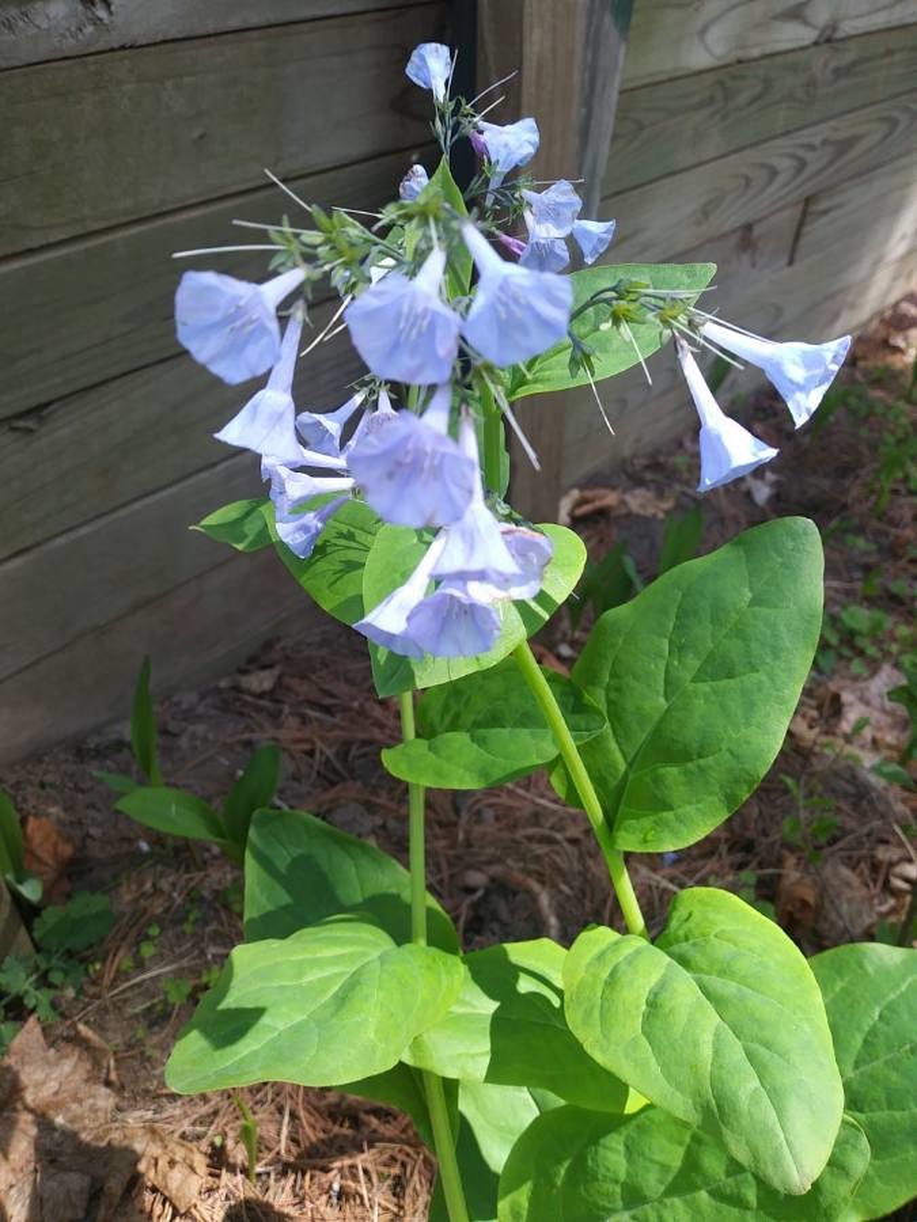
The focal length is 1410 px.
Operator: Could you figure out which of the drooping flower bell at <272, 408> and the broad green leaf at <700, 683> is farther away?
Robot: the broad green leaf
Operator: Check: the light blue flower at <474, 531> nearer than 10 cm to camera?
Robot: no
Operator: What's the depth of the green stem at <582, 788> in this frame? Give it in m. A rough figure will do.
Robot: 0.28 m
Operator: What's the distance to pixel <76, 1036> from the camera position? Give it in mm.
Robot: 358 mm
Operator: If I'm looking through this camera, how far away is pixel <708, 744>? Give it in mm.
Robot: 286 mm
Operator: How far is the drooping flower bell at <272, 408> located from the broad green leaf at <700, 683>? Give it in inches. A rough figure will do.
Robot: 4 in
